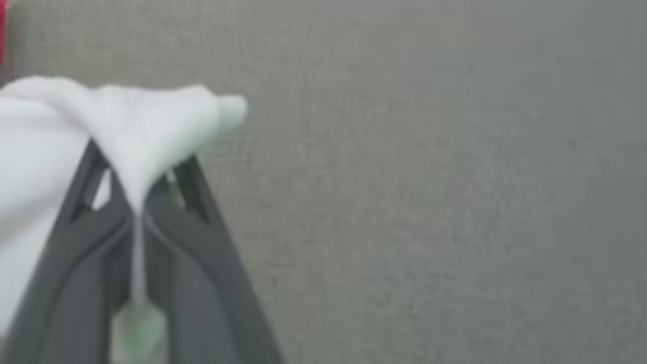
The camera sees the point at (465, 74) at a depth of 38 cm.
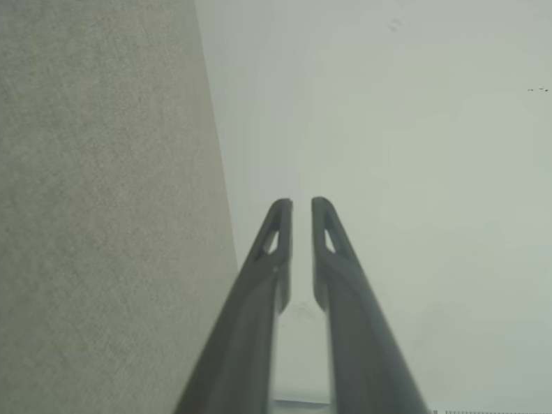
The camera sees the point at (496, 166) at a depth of 60 cm.
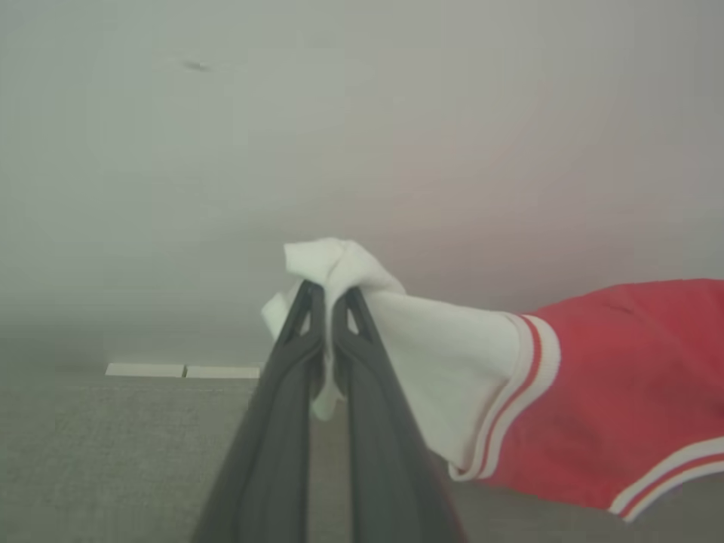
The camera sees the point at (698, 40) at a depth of 22 cm.
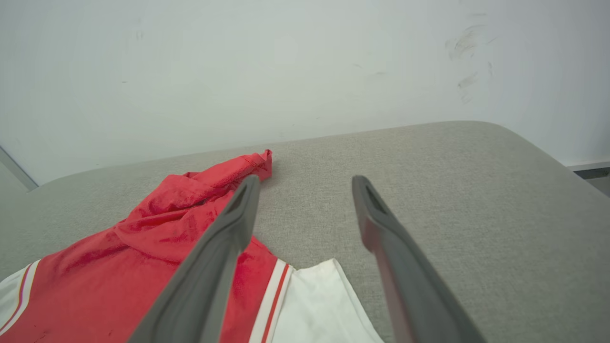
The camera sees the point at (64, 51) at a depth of 55 cm.
